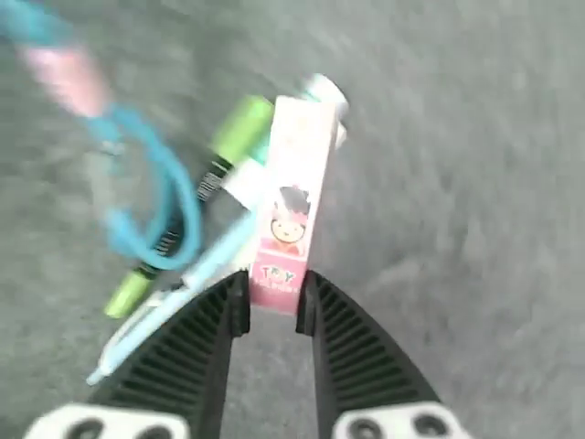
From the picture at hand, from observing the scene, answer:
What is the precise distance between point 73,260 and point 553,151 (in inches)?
11.61

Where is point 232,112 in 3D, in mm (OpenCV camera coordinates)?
(-39, -60, 232)

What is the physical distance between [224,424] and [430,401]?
0.592 ft

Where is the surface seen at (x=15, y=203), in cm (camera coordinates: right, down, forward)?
(-14.8, -0.9, 21.5)

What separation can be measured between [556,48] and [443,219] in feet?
0.45

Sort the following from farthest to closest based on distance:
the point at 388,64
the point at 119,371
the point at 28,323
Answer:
the point at 388,64 → the point at 28,323 → the point at 119,371

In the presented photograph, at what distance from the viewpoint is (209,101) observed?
0.23 metres

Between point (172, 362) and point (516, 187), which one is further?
point (516, 187)

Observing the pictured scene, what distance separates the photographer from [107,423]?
7.1 centimetres

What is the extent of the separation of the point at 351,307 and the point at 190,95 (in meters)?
0.17

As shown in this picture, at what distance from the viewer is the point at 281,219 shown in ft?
0.42

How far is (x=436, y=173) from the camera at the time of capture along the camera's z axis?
0.832ft

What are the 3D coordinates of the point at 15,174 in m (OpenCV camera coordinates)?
(-0.149, -0.024, 0.215)

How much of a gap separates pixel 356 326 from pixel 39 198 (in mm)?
191

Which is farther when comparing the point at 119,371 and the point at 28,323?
the point at 28,323

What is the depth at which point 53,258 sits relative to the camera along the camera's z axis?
21.7 centimetres

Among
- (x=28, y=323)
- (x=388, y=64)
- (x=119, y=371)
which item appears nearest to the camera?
(x=119, y=371)

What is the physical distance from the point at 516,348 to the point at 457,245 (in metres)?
0.08

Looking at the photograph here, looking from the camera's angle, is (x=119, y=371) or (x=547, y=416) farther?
(x=547, y=416)

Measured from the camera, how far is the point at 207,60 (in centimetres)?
23.0

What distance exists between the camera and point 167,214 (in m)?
0.22

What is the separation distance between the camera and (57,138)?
0.22m

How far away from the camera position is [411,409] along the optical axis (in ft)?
0.25
